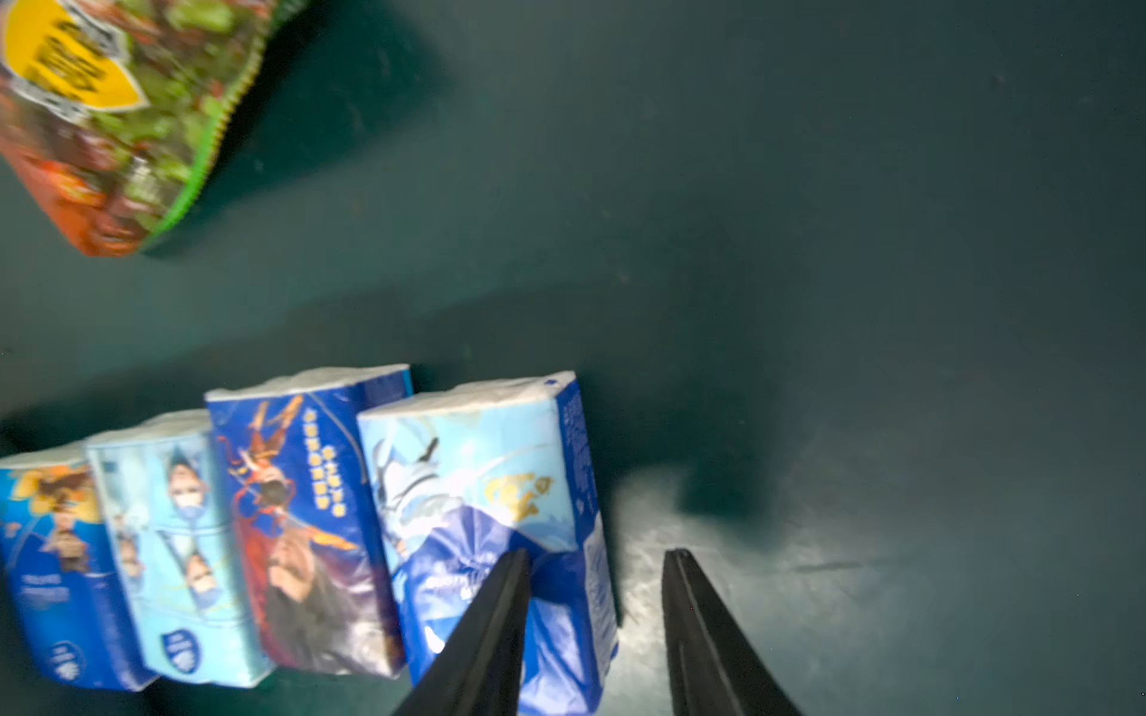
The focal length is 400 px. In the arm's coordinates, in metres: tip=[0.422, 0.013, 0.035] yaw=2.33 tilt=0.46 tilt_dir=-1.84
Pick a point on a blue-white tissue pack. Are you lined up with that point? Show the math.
Blue-white tissue pack: at (483, 485)
Where the gripper would land: (580, 582)
Offset right in the image ~ -0.020 m
Offset up in the image ~ 0.024 m
Image right, in the arm's axes = (cos(yaw), sin(yaw)) = (cos(2.33), sin(2.33)) = (-0.688, 0.725)
Image up, in the arm's axes = (-sin(yaw), cos(yaw)) = (-0.725, -0.688)
Move = offset right * image right + offset up * image up = -0.020 * (-0.688, 0.725) + 0.024 * (-0.725, -0.688) = (-0.004, -0.031) m
New position = tip + move = (0.422, 0.013) + (-0.004, -0.031) = (0.418, -0.018) m
Length of the move = sqrt((-0.004)**2 + (-0.031)**2) = 0.031 m
Lined up (within 0.02 m)? 0.031 >= 0.02, so no
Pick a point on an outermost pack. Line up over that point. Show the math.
Outermost pack: at (125, 78)
Where the gripper would land: (580, 582)
Offset right in the image ~ -0.117 m
Offset up in the image ~ 0.115 m
Image right, in the arm's axes = (cos(yaw), sin(yaw)) = (cos(2.33), sin(2.33)) = (-0.688, 0.725)
Image up, in the arm's axes = (-sin(yaw), cos(yaw)) = (-0.725, -0.688)
Move = offset right * image right + offset up * image up = -0.117 * (-0.688, 0.725) + 0.115 * (-0.725, -0.688) = (-0.003, -0.164) m
New position = tip + move = (0.422, 0.013) + (-0.003, -0.164) = (0.419, -0.151) m
Length of the move = sqrt((-0.003)**2 + (-0.164)**2) = 0.164 m
Lined up already (within 0.02 m)? 0.164 >= 0.02, so no
